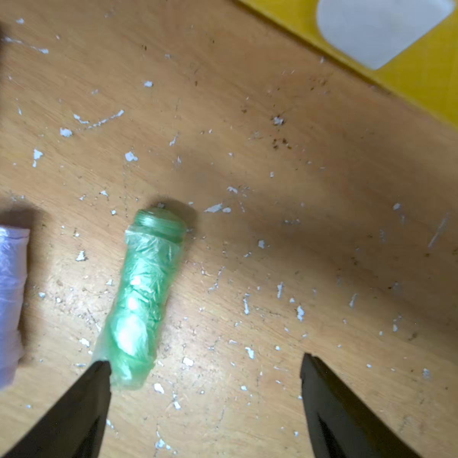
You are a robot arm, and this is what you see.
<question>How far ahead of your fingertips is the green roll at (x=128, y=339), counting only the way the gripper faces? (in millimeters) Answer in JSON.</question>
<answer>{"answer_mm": 55}</answer>
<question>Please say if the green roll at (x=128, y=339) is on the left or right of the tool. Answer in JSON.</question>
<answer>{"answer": "left"}</answer>
